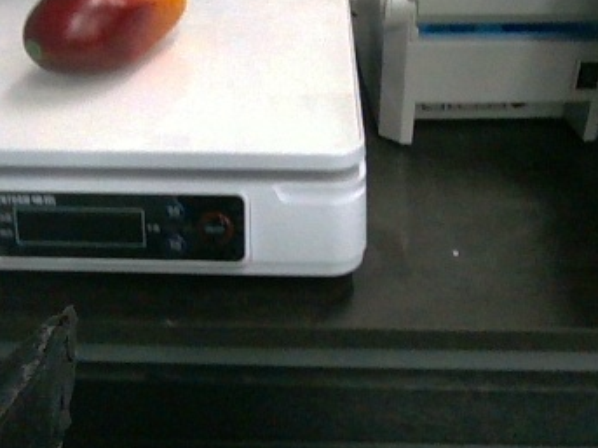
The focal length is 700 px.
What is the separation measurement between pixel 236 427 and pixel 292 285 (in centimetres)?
8.8

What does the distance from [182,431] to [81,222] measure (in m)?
0.138

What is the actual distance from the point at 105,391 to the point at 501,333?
216 millimetres

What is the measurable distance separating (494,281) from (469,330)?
0.045 meters

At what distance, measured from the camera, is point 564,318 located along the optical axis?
0.380 m

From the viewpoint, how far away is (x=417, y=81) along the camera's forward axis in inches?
19.90

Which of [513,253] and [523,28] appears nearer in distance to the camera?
[513,253]

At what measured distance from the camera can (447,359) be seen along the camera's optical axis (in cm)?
38.5

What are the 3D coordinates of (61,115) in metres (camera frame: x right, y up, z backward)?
(-0.128, 0.059, -0.376)

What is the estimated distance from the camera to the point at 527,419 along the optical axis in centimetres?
40.7

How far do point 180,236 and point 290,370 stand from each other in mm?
95

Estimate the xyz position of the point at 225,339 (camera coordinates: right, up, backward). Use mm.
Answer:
(-39, -60, -376)

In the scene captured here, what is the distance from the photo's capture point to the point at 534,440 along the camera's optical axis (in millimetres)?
415

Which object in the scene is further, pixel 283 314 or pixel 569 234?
pixel 569 234

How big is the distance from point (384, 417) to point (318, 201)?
13.5 centimetres

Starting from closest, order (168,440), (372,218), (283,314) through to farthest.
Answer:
(283,314)
(168,440)
(372,218)

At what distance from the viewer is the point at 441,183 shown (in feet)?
1.616

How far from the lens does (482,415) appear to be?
405 millimetres

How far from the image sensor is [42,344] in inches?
3.58

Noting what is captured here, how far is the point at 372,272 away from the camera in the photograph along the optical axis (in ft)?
1.345

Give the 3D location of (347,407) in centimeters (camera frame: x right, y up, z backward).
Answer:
(2.7, -10.2, -40.1)

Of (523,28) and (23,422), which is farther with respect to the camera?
(523,28)

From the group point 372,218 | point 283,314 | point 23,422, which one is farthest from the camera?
point 372,218
